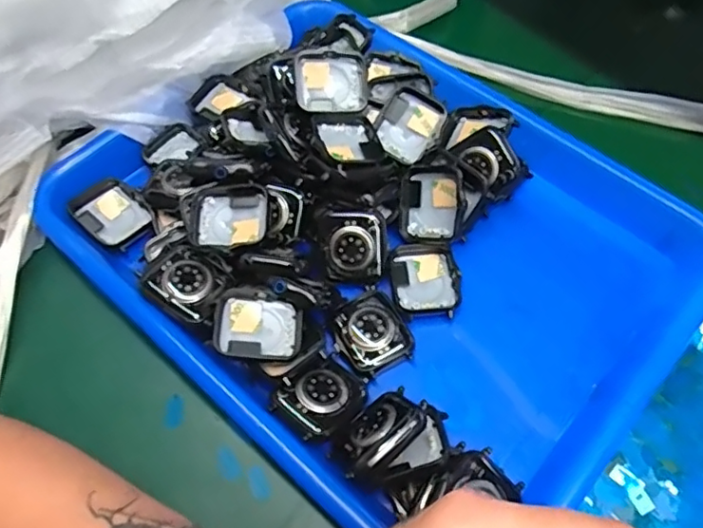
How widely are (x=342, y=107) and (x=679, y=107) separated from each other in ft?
0.753

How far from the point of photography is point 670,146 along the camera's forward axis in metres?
0.406

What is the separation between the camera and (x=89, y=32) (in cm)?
32.1

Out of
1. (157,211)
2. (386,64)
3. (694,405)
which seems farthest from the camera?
(386,64)

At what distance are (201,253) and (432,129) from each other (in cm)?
15.3

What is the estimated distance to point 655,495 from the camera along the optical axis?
0.274 meters

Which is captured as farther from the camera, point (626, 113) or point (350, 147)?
point (626, 113)

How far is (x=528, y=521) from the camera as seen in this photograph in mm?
159

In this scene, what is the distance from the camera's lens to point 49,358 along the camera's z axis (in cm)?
33.1

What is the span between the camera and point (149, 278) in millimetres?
308

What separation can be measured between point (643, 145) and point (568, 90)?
0.068m

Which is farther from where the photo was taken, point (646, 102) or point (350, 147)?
point (646, 102)

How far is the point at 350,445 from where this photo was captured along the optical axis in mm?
272

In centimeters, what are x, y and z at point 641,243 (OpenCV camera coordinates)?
(16.6, -1.2, 32.9)

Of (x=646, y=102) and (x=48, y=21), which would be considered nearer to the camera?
(x=48, y=21)

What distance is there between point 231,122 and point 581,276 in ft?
0.738

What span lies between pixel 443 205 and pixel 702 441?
18.0 cm

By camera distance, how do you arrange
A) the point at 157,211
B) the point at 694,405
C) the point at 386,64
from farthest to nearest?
the point at 386,64 → the point at 157,211 → the point at 694,405

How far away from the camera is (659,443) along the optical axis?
0.284 metres

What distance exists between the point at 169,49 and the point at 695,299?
0.338 m

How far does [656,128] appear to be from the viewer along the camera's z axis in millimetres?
402

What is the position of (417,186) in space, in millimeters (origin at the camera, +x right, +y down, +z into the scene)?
(39, -45, 339)

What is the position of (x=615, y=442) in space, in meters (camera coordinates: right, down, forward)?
(0.120, 0.081, 0.261)
